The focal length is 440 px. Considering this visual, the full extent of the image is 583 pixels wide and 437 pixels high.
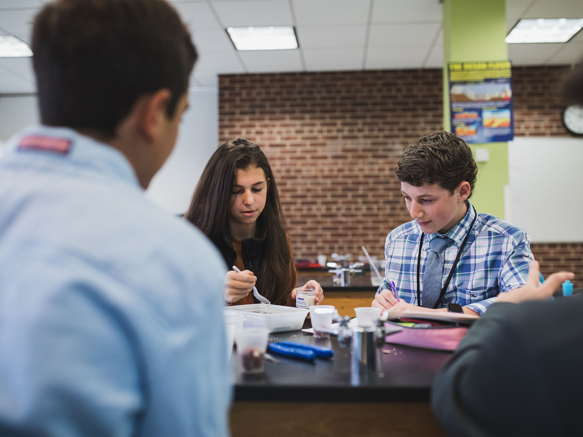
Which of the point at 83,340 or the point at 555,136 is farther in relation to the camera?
the point at 555,136

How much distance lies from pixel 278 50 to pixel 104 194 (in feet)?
13.9

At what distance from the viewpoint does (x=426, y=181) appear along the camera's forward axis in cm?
158

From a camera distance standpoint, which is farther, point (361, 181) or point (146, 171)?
point (361, 181)

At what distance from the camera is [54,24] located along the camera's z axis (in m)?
0.55

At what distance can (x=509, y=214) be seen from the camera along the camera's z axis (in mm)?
3240

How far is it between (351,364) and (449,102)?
2761mm

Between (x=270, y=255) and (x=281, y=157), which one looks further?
(x=281, y=157)

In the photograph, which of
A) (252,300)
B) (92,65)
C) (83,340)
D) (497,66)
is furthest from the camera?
(497,66)

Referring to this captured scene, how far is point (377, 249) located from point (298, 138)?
5.06 feet

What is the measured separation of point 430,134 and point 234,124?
12.1ft

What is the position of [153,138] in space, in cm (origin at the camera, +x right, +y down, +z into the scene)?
(-19, -11, 62)

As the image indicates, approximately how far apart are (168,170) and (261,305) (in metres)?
4.30

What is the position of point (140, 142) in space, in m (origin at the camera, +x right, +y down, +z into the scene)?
(-0.21, -0.11, 0.62)

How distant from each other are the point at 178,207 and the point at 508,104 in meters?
3.83

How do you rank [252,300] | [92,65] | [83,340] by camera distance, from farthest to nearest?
[252,300] > [92,65] > [83,340]

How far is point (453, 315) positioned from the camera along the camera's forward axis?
3.70 ft

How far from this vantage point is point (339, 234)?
16.4 feet

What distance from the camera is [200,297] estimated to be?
0.51 meters

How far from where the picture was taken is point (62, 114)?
0.57 m

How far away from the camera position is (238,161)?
72.3 inches

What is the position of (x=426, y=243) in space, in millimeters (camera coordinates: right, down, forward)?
(534, 98, 1740)

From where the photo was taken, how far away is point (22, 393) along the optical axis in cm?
42
